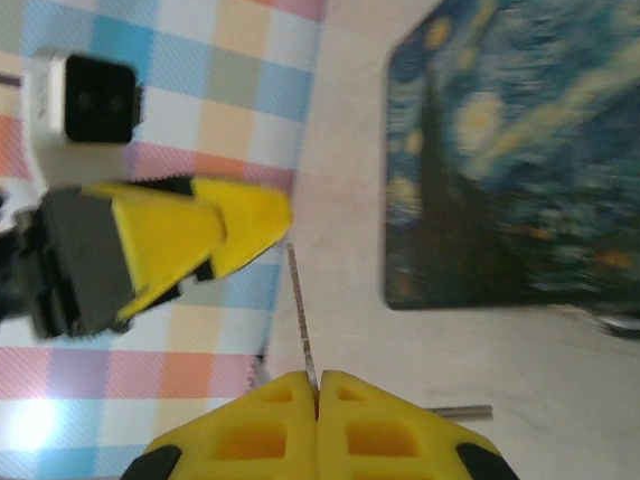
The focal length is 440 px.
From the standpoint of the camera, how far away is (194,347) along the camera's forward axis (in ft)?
2.561

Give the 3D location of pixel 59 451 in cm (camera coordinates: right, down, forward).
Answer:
(-43.3, 35.2, 72.2)

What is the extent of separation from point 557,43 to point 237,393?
78.8cm

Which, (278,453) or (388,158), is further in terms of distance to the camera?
(388,158)

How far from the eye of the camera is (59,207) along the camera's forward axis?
0.165m

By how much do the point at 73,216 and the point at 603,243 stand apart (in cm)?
19.0

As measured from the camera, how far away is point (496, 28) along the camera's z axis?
0.688ft

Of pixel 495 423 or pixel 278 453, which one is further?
pixel 495 423

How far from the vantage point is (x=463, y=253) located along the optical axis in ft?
0.698

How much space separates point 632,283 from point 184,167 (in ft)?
2.231

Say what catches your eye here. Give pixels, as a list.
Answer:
- key (301, 319)
- short grey metal pin (460, 414)

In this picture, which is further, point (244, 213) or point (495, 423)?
point (495, 423)

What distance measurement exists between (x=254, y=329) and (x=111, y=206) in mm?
687

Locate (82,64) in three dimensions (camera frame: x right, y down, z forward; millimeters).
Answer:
(-109, -81, 196)

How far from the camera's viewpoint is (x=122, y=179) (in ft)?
0.769

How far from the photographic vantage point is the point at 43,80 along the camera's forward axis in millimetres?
196

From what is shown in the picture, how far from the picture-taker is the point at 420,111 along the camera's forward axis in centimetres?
26.2

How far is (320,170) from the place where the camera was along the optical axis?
0.631 metres
